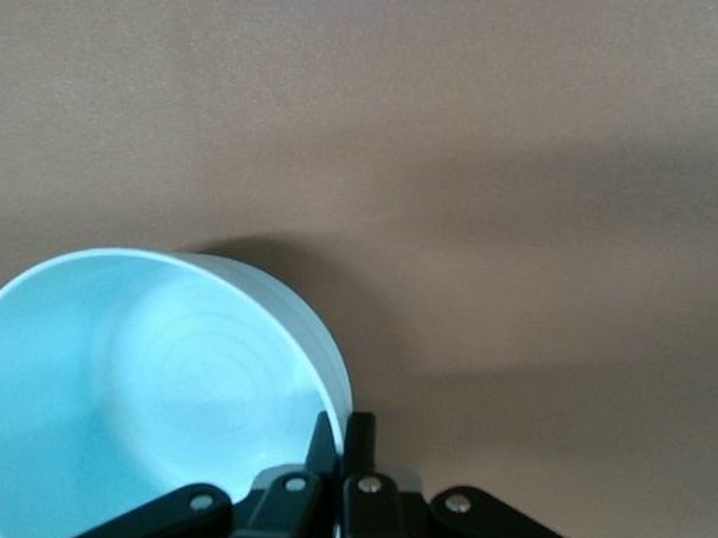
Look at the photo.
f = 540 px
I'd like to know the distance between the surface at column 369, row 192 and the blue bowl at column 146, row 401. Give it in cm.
10.9 centimeters.

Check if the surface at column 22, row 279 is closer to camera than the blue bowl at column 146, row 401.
Yes.

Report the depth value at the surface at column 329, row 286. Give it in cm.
17.9 centimeters.

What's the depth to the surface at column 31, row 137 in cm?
17.7 centimeters.

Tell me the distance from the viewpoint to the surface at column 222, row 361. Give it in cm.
18.6 centimeters.

